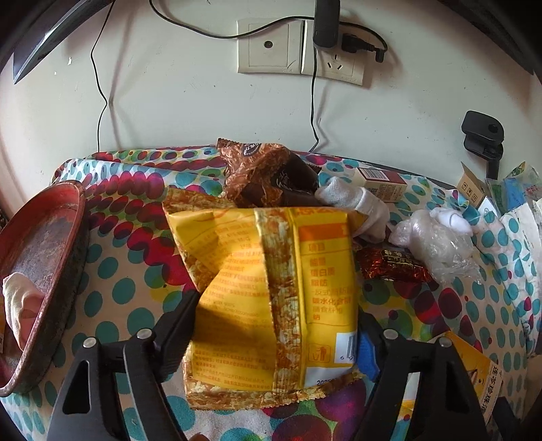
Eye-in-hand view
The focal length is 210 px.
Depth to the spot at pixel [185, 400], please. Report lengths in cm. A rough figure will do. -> Depth: 9 cm.
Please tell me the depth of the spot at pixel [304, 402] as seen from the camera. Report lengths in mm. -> 93 mm.
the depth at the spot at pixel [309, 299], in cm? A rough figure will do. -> About 8 cm from the camera.
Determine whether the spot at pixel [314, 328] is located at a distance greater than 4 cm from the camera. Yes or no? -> Yes
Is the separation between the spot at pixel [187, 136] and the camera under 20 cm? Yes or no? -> No
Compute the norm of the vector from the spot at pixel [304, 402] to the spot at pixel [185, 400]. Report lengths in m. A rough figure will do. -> 0.07 m
